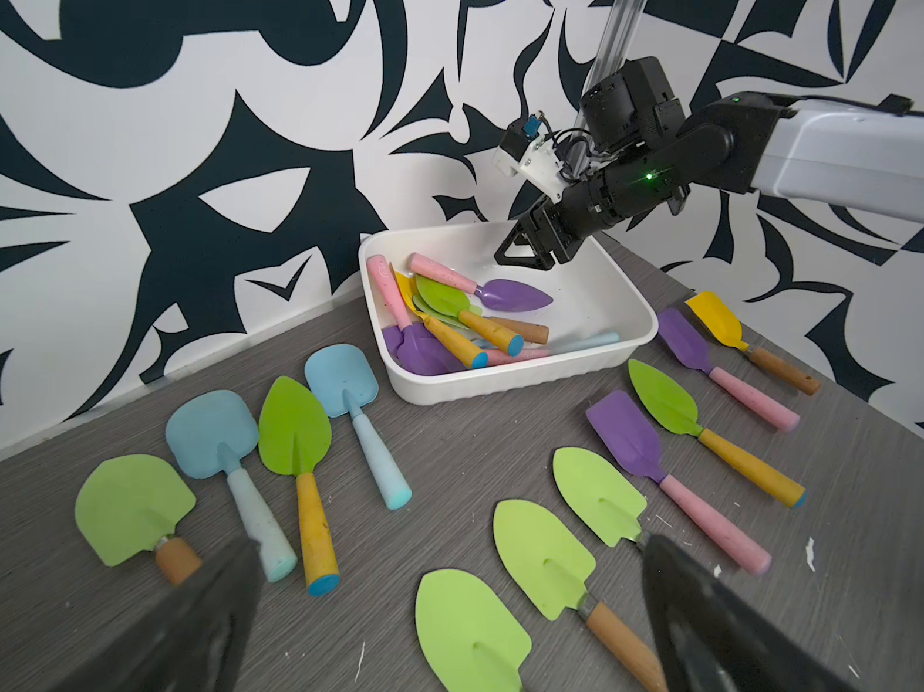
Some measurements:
Query: Across, is the white rectangular plastic storage box bigger than 800 mm?
Result: no
Query: Between the pink handle located at [742, 548] and the white rectangular plastic storage box, which is nearer the lens?
Result: Looks like the pink handle.
Query: The pink handle located at [742, 548] to the white rectangular plastic storage box located at [597, 299], how far? A rough figure will do.
Result: Best guess: 323 mm.
